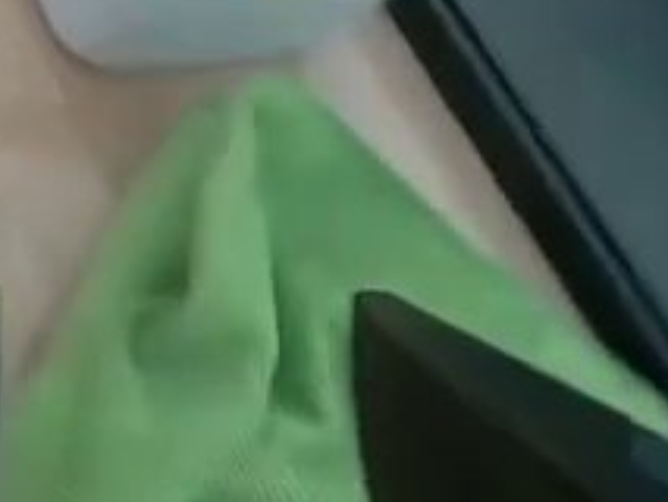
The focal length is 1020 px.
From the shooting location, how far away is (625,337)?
42.0 cm

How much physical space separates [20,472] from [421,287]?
0.387ft

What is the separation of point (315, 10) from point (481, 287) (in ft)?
0.351

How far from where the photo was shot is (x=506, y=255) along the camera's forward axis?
0.417 m

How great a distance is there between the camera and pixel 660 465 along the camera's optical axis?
0.076 metres

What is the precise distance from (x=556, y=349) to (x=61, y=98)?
0.166 metres

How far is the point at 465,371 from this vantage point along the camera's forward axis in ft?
0.292

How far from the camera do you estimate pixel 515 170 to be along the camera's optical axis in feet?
1.395

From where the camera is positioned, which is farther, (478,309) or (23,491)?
(478,309)

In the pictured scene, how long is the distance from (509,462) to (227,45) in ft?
0.919

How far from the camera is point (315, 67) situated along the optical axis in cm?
39.7

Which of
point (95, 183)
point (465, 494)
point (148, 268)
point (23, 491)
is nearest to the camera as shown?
point (465, 494)

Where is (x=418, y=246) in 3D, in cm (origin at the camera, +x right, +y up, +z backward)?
(2.1, 0.2, -29.1)

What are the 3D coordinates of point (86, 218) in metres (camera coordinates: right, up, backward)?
(-0.077, 0.010, -0.313)

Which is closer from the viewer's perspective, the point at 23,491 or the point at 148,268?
the point at 23,491

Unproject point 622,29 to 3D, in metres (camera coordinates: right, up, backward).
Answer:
(0.584, 0.468, -2.292)

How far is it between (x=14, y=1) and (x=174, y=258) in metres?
0.116

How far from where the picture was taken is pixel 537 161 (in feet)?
1.385

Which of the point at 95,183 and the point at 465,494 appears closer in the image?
the point at 465,494

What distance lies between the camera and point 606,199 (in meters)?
2.015

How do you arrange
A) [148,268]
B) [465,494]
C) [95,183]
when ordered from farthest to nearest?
[95,183] > [148,268] > [465,494]

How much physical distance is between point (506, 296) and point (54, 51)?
0.161 metres

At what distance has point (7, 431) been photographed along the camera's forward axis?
234 millimetres
